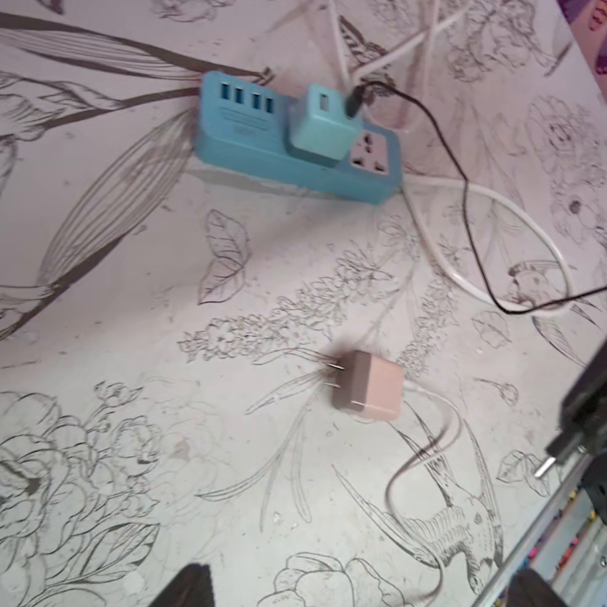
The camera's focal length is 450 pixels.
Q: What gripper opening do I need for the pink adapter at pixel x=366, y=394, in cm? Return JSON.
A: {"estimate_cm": 5.2}
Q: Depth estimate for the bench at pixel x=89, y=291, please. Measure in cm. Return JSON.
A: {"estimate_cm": 27.5}
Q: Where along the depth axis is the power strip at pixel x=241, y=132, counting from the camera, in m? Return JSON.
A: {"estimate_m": 0.309}
